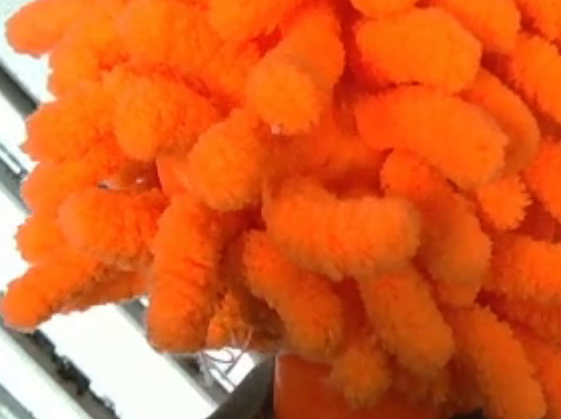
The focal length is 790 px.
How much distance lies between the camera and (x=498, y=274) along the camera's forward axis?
0.10 meters

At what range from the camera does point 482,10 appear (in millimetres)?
89

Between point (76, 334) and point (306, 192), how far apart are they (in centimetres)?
15.5

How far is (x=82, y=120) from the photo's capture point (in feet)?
0.31

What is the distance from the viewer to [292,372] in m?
0.11

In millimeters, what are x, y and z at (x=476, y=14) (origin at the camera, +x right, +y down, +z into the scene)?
(22, -22, 89)

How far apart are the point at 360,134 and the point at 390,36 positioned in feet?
0.04

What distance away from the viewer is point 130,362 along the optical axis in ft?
0.73

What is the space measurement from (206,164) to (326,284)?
0.02 m

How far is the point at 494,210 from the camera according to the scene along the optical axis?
0.09 metres

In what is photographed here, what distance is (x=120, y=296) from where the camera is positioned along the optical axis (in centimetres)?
10.2

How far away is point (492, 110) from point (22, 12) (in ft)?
0.19

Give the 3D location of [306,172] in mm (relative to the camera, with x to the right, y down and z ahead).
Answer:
(3, -4, 91)

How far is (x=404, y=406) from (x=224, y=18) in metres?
0.05

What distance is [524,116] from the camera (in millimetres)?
89

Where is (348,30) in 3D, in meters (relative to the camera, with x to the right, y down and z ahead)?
(0.008, -0.020, 0.092)

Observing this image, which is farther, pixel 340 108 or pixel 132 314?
pixel 132 314

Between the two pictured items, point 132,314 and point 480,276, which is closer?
point 480,276

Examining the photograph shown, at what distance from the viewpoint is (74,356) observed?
0.23 meters

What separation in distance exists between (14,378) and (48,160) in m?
0.15
